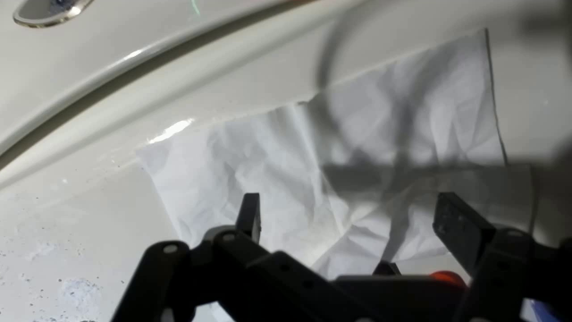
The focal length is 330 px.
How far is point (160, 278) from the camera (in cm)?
9.2
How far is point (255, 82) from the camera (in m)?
0.182
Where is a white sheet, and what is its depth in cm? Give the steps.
Pixel: (348, 158)
Edge pixels: (180, 237), (497, 131)
Apparent span = √((497 - 180)² + (237 - 131)²) = 334 px
True span ≈ 21.5 cm
Depth = focal length · true span / apparent span = 330 · 21.5 / 334 = 21.2 cm
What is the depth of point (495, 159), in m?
0.191
